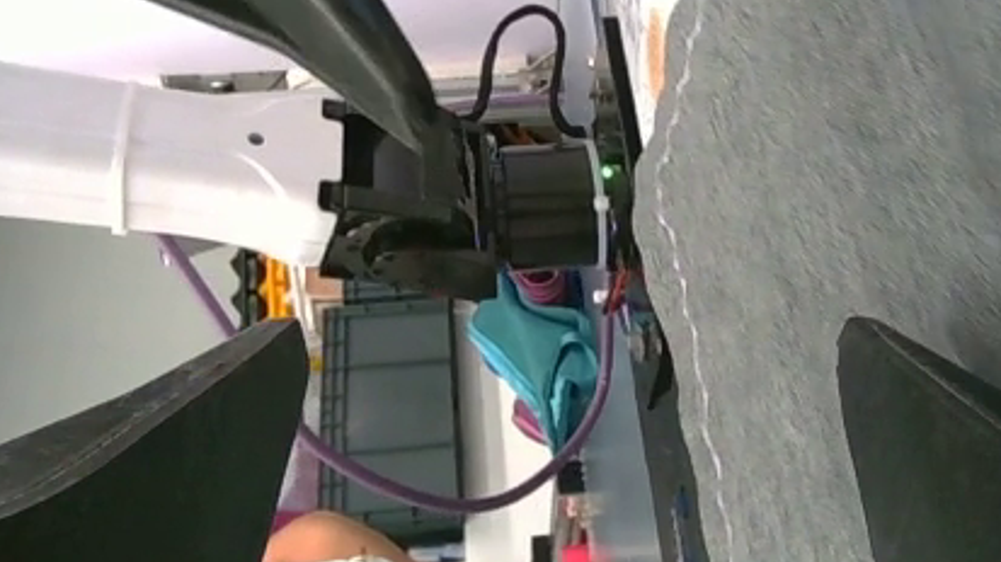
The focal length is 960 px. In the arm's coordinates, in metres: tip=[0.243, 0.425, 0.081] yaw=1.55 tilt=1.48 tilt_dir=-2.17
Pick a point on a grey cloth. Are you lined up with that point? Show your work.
Grey cloth: at (907, 134)
Where the gripper would land if lowered vertically: (940, 321)
Error right in the image ≈ -0.017 m
Error up in the image ≈ 0.028 m
Image right, in the arm's axes = (cos(yaw), sin(yaw)) = (cos(1.55), sin(1.55)) = (0.021, 1.000)
Image up, in the arm's axes = (-sin(yaw), cos(yaw)) = (-1.000, 0.021)
Move = error right × image right + error up × image up = -0.017 × (0.021, 1.000) + 0.028 × (-1.000, 0.021) = (-0.028, -0.016) m
Target = tip + move = (0.243, 0.425) + (-0.028, -0.016) = (0.215, 0.409) m
Length of the move = √((-0.028)² + (-0.016)²) = 0.032 m
Lined up (within 0.02 m)? 0.032 ≥ 0.02, so no
